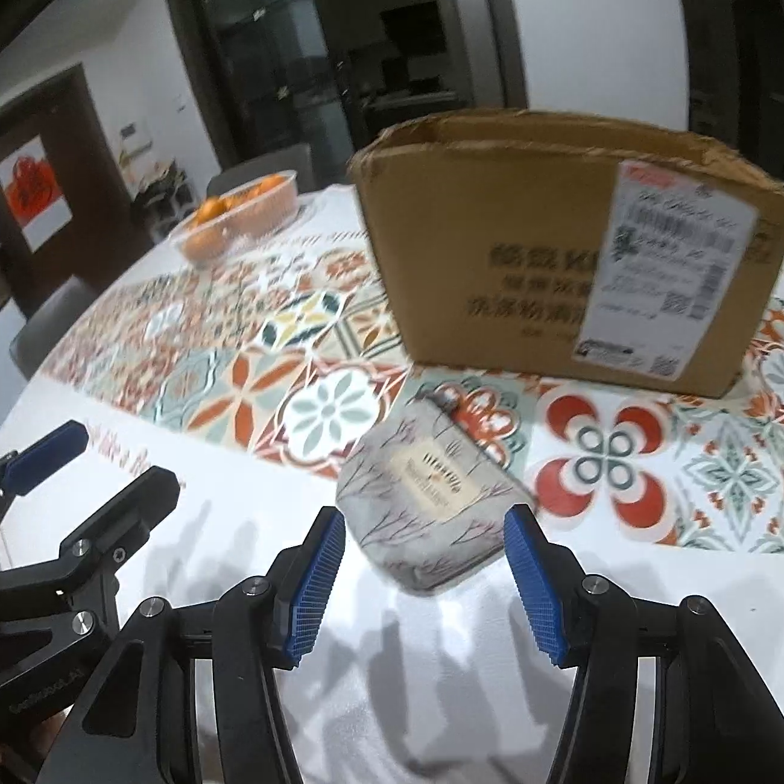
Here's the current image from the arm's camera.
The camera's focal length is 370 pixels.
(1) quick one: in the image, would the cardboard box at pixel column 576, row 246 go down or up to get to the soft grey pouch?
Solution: down
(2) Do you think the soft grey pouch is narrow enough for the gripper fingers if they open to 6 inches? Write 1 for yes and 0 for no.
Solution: 1
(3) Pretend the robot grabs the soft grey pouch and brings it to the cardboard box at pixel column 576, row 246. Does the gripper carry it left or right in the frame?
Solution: right
